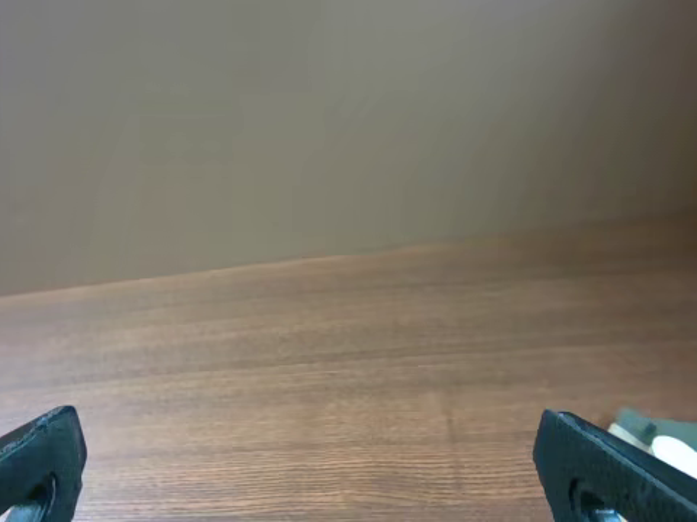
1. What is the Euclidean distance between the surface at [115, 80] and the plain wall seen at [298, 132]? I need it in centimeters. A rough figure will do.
Roughly 22 centimeters in a straight line.
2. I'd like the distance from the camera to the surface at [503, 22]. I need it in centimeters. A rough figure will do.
Maybe 51 centimeters.
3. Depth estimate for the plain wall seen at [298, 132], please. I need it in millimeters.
Approximately 558 millimeters.
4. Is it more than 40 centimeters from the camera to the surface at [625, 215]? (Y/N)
Y
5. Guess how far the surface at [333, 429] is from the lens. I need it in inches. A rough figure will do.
Close to 14 inches.
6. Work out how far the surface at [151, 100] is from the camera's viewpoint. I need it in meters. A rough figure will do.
Close to 0.54 meters.
